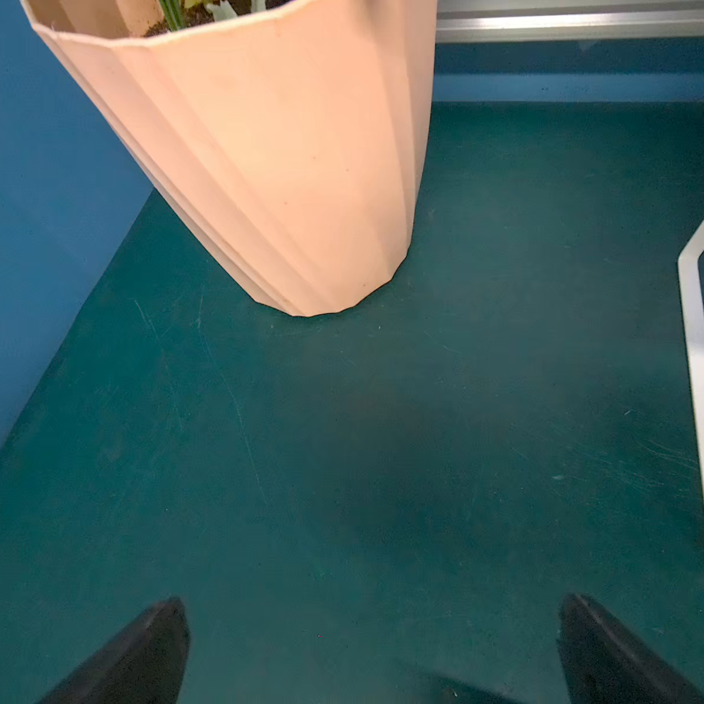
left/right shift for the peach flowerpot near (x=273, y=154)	Left: 1.6 inches.
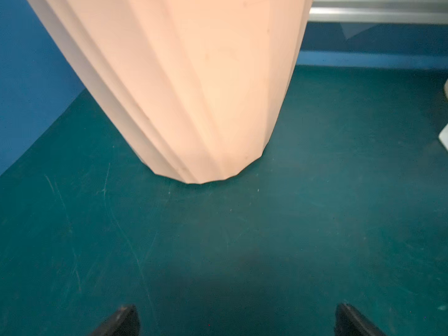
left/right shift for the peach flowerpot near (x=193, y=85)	Left: 0.8 inches.
